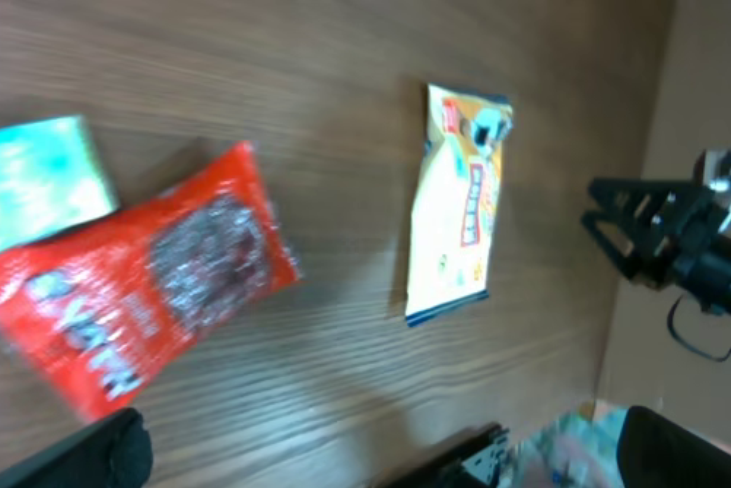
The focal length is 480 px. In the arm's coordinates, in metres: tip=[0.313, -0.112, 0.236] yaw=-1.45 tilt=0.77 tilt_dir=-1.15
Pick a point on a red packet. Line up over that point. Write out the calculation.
Red packet: pixel (136, 306)
Going straight down, the gripper lands at: (108, 251)
Gap right in the picture ≈ 0.010 m
Gap up in the picture ≈ -0.032 m
Picture right, in the arm's axes = (cos(yaw), sin(yaw)) = (cos(-1.45), sin(-1.45)) = (0.121, -0.993)
Picture up, in the arm's axes = (-sin(yaw), cos(yaw)) = (0.993, 0.121)
Move = gap right · picture right + gap up · picture up = 0.010 · (0.121, -0.993) + (-0.032) · (0.993, 0.121) = (-0.031, -0.014) m
Target = tip + move = (0.313, -0.112) + (-0.031, -0.014) = (0.282, -0.126) m
Distance to move = √((-0.031)² + (-0.014)²) = 0.034 m
Already lined up (within 0.02 m)? 0.034 ≥ 0.02, so no
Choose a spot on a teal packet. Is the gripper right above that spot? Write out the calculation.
Teal packet: pixel (5, 190)
Going straight down, the gripper lands at: (108, 251)
Gap right in the picture ≈ -0.038 m
Gap up in the picture ≈ 0.034 m
Picture right, in the arm's axes = (cos(yaw), sin(yaw)) = (cos(-1.45), sin(-1.45)) = (0.121, -0.993)
Picture up, in the arm's axes = (-sin(yaw), cos(yaw)) = (0.993, 0.121)
Move = gap right · picture right + gap up · picture up = -0.038 · (0.121, -0.993) + 0.034 · (0.993, 0.121) = (0.029, 0.042) m
Target = tip + move = (0.313, -0.112) + (0.029, 0.042) = (0.342, -0.070) m
Distance to move = √(0.029² + 0.042²) = 0.051 m
Lined up (within 0.02 m)? 0.051 ≥ 0.02, so no
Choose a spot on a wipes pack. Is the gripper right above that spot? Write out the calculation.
Wipes pack: pixel (460, 205)
Going straight down, the gripper lands at: (108, 251)
Gap right in the picture ≈ 0.309 m
Gap up in the picture ≈ -0.001 m
Picture right, in the arm's axes = (cos(yaw), sin(yaw)) = (cos(-1.45), sin(-1.45)) = (0.121, -0.993)
Picture up, in the arm's axes = (-sin(yaw), cos(yaw)) = (0.993, 0.121)
Move = gap right · picture right + gap up · picture up = 0.309 · (0.121, -0.993) + (-0.001) · (0.993, 0.121) = (0.036, -0.307) m
Target = tip + move = (0.313, -0.112) + (0.036, -0.307) = (0.349, -0.419) m
Distance to move = √(0.036² + (-0.307)²) = 0.309 m
Lined up (within 0.02 m)? 0.309 ≥ 0.02, so no
